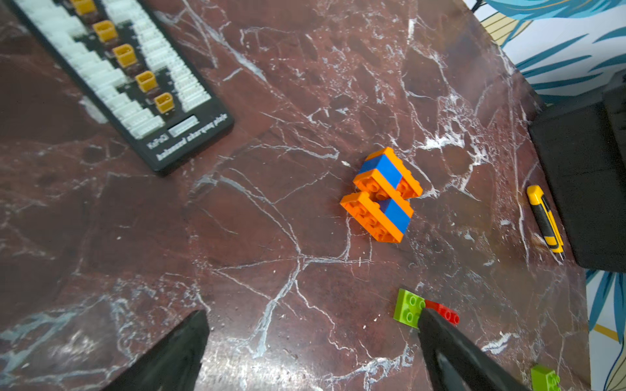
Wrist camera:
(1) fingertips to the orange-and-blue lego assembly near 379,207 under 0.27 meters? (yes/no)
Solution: yes
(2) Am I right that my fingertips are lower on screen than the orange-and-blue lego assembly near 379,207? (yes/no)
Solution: Yes.
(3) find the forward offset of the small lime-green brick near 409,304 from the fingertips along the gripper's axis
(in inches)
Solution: 3.9 inches or so.
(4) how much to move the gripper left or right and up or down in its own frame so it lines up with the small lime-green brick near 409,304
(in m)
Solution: Go 0.107 meters to the right and 0.120 meters down.
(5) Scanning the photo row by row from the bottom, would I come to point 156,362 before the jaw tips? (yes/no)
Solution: Yes.
